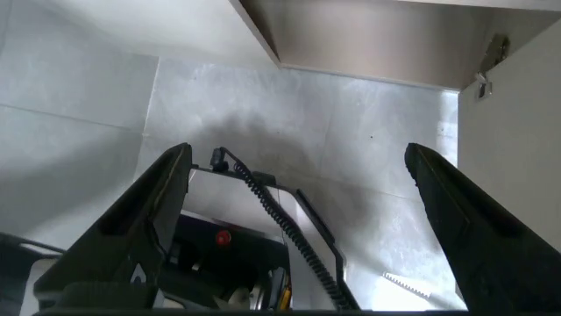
the surface at [247, 154] vs the surface at [424, 61] nearer: surface at [424, 61]
shallower of the surface at [282, 247] and the surface at [121, 113]: surface at [282, 247]
the surface at [455, 62] vs the surface at [85, 40] farther: surface at [85, 40]
